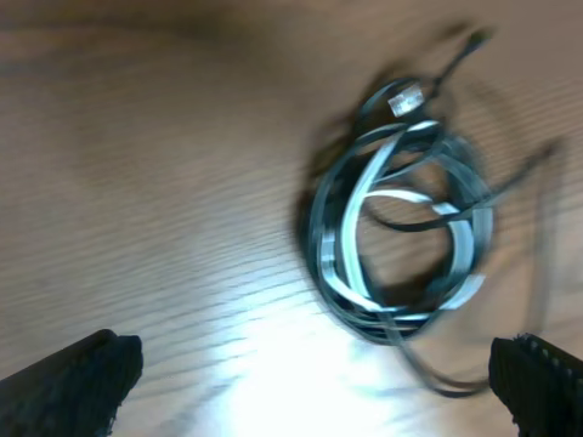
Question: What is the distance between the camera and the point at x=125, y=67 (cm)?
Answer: Relative to the camera, the point at x=125, y=67 sits at a depth of 20.0cm.

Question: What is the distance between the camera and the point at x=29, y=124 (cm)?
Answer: The camera sees the point at x=29, y=124 at a depth of 19.4cm.

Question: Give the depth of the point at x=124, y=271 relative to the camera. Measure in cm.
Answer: The z-distance from the camera to the point at x=124, y=271 is 21.2cm.

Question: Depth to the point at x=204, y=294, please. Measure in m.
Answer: The point at x=204, y=294 is at a depth of 0.223m.

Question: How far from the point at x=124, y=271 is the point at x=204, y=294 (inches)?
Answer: The real-world distance between the point at x=204, y=294 and the point at x=124, y=271 is approximately 1.7in.

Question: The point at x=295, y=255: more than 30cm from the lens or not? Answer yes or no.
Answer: No.

